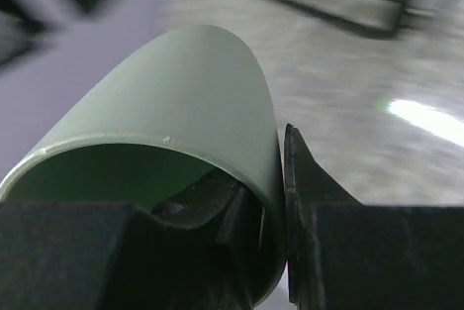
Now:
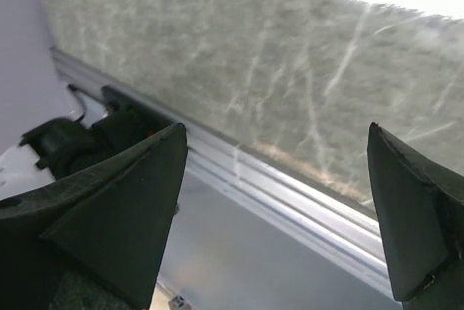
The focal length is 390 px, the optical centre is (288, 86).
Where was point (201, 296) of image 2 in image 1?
out of view
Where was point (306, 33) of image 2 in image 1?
[415, 169]
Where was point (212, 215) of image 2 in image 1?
hidden
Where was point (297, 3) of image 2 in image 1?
[414, 145]
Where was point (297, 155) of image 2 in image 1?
hidden
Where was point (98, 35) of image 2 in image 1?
hidden
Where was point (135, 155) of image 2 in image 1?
on the gripper
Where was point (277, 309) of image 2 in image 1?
out of view
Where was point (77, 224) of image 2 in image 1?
on the gripper
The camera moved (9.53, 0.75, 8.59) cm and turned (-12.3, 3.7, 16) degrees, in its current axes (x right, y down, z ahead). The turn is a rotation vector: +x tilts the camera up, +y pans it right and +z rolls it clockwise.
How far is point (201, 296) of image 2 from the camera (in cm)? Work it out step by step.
In image 1: out of view, so can't triangulate
Depth by eye: about 75.6 cm
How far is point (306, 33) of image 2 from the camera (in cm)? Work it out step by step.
In image 1: (415, 169)
Lens distortion: small
Corrected for the turn = (415, 169) rotated by (12.3, -3.7, -16) degrees = (392, 51)
Disparity in x = 392 - 306 = 86 px
Pixels from centre = 392 - 288 = 104 px
Depth = (focal length * move right - pixels from centre * move ahead) / disparity = (390 * 9.53 - 104 * 8.59) / 86 = (3716.7 - 893.36) / 86 = 2823.34 / 86 = 32.8 cm
